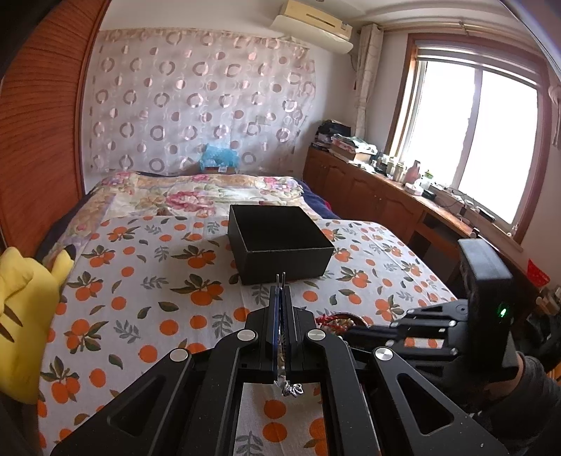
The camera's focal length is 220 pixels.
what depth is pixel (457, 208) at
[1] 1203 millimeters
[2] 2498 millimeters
[1]
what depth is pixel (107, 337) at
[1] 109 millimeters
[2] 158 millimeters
[2]
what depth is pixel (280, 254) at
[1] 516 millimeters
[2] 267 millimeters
[2]
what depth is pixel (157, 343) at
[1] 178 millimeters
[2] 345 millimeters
[1]
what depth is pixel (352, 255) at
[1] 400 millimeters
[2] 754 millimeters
[1]
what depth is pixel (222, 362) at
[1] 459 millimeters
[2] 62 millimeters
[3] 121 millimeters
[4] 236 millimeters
[2]
